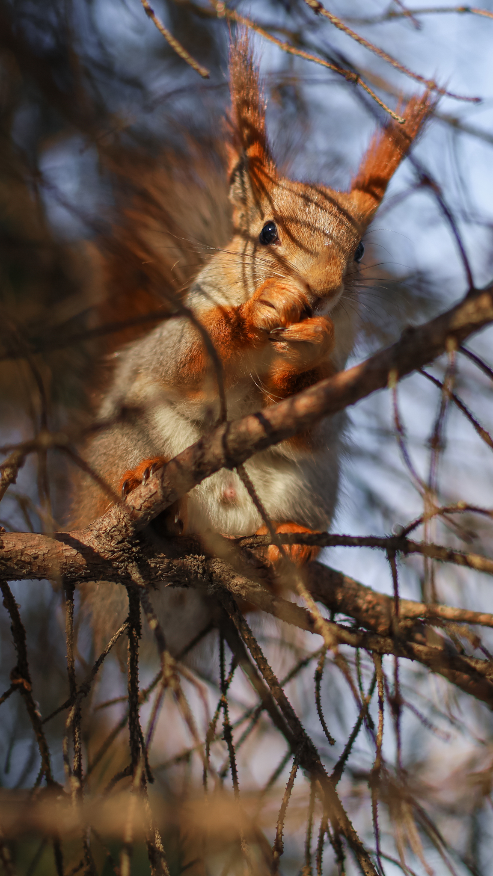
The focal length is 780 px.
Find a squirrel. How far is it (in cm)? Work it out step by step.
Pixel: (252, 335)
Opposite edges: (98, 611), (414, 99)
Apparent size = √((414 − 98)² + (611 − 99)²) = 602 px
Real size ≈ 21.0 cm
Distance from the camera = focal length × real size ÷ apparent size = 780 × 21.0 ÷ 602 = 27.2 cm
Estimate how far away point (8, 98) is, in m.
0.318
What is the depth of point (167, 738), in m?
0.347
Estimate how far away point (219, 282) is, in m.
0.288
